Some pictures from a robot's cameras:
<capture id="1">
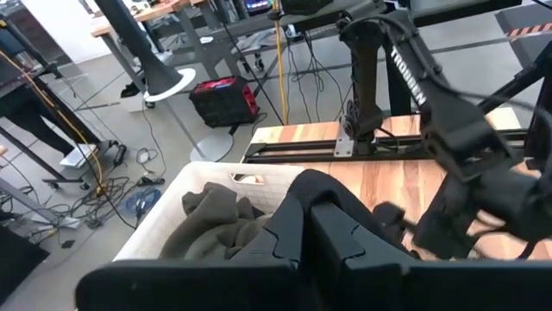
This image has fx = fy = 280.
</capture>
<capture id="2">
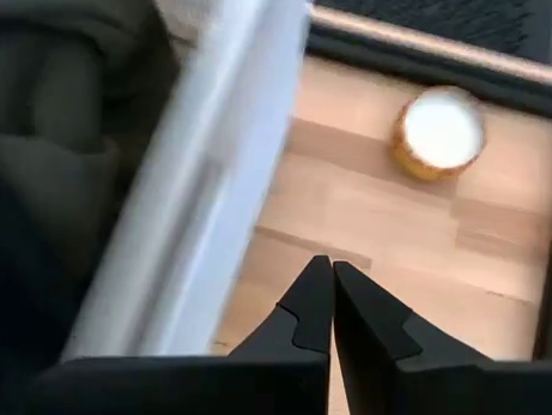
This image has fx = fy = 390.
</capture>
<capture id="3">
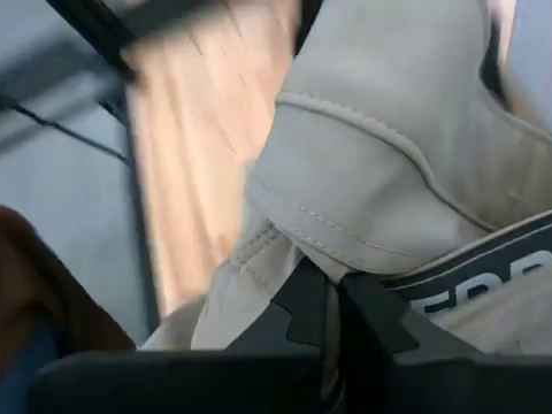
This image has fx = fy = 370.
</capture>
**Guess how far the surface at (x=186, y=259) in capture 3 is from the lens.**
1.1 feet.

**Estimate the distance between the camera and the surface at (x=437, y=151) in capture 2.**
0.9 feet.

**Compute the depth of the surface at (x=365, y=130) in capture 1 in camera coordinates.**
2.3 feet.

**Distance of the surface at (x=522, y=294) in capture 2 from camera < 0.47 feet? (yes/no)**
No.

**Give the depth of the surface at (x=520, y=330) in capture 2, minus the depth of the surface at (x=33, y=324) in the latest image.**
-1.2 feet.

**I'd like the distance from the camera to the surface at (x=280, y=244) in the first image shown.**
0.2 feet.

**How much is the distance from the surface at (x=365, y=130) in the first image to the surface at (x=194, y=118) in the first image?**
9.9 feet.

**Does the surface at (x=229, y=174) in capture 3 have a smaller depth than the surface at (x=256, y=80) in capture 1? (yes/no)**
Yes.

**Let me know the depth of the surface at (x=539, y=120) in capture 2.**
1.0 feet.

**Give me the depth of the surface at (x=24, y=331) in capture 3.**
2.0 feet.

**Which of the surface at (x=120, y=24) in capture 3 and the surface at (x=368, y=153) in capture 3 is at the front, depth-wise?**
The surface at (x=368, y=153) in capture 3.

